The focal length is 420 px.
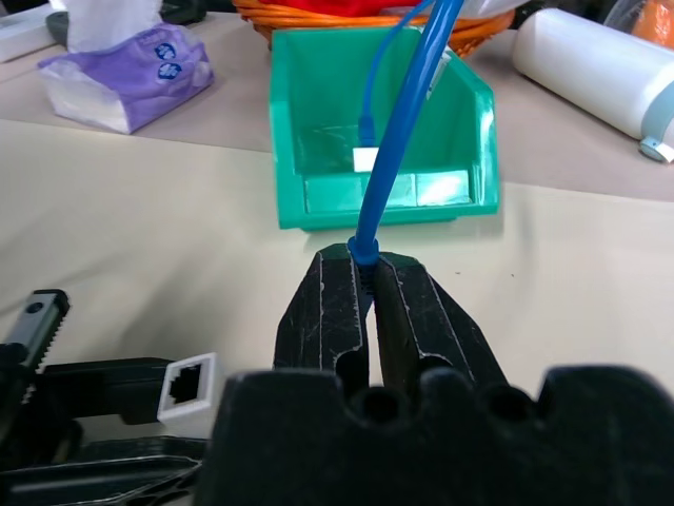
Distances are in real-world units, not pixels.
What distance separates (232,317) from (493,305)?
5.22 inches

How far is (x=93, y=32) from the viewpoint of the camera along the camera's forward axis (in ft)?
1.047

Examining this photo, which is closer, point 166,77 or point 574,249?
point 574,249

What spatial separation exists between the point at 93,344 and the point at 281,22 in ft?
0.918

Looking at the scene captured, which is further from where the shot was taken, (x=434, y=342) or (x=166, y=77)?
(x=166, y=77)

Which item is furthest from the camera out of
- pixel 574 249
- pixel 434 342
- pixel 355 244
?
pixel 574 249

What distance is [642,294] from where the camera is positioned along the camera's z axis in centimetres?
21.5

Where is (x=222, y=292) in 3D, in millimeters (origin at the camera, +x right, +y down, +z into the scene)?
(-58, 21, 220)

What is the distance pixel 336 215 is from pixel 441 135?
3.97 inches

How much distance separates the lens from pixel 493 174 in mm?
221

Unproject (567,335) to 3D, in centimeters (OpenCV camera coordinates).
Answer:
(11.2, 3.9, 19.8)

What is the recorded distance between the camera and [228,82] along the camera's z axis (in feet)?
1.396

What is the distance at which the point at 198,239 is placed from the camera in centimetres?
25.0

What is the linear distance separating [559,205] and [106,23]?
0.367m

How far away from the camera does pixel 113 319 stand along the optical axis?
0.206 meters

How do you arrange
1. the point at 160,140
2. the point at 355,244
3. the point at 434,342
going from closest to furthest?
the point at 434,342
the point at 355,244
the point at 160,140

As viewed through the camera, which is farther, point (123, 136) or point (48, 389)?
point (123, 136)

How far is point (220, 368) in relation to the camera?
15.2 cm

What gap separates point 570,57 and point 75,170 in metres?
0.416

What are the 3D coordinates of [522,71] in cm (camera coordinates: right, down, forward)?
(19.5, -18.6, 42.2)

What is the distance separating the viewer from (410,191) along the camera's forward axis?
222mm

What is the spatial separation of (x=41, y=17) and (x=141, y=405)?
0.580 meters

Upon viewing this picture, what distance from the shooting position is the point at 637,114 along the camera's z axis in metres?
0.317
